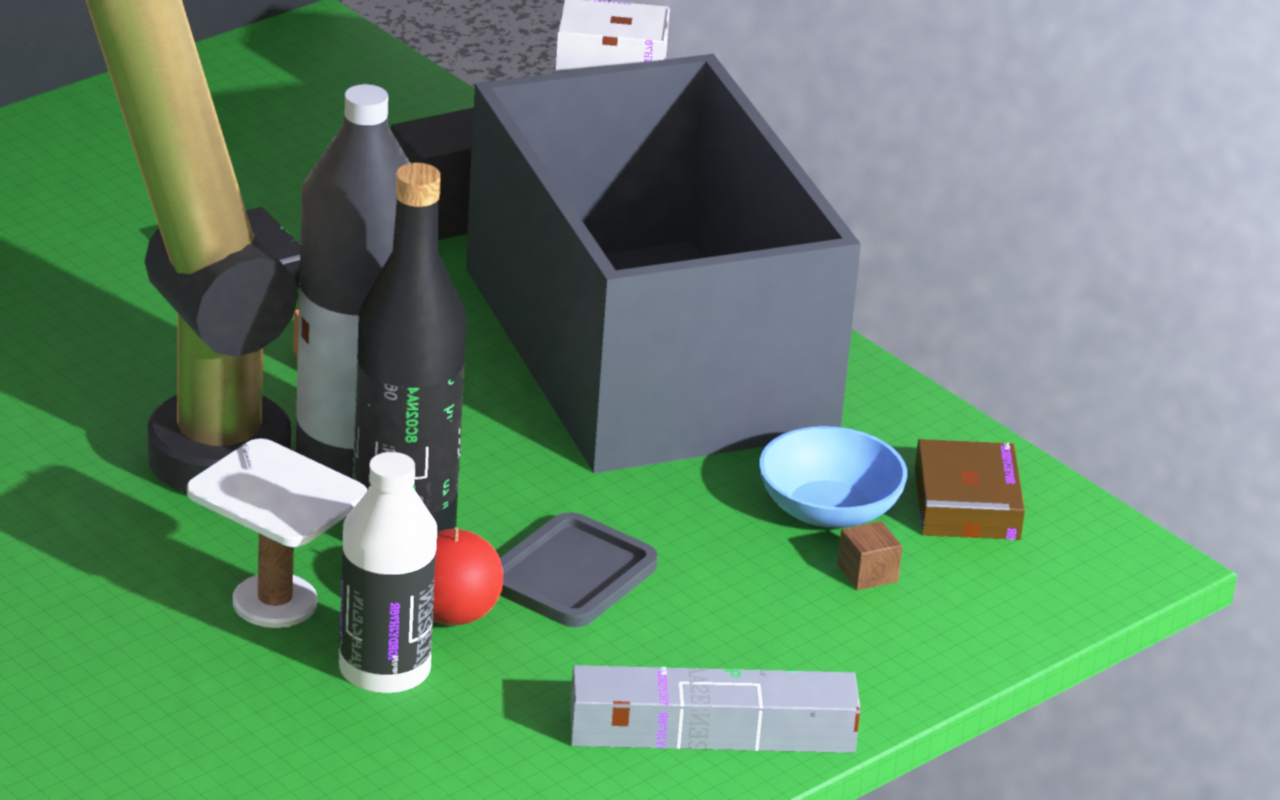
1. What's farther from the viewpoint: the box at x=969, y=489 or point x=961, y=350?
point x=961, y=350
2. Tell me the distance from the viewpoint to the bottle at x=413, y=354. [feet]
9.6ft
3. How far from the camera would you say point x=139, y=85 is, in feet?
9.4ft
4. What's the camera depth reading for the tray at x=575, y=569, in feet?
9.9ft
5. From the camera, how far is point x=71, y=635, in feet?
9.6ft
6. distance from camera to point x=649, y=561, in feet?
9.9ft
